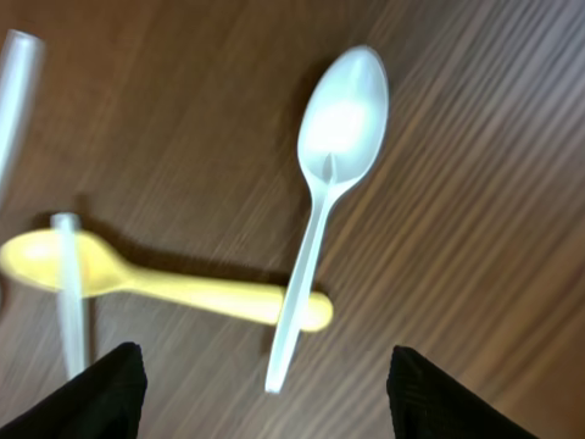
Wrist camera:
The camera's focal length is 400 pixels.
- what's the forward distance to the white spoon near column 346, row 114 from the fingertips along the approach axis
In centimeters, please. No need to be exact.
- 10cm
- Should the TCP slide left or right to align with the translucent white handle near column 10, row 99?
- left
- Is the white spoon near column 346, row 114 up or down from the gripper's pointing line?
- up
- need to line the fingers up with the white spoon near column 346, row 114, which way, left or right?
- right
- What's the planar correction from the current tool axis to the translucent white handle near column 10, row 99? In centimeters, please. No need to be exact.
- left by 11cm / up by 5cm
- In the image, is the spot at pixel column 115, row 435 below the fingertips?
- yes
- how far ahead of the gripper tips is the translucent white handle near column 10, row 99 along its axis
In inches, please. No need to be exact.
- 4in
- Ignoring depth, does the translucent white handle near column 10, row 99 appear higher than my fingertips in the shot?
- yes
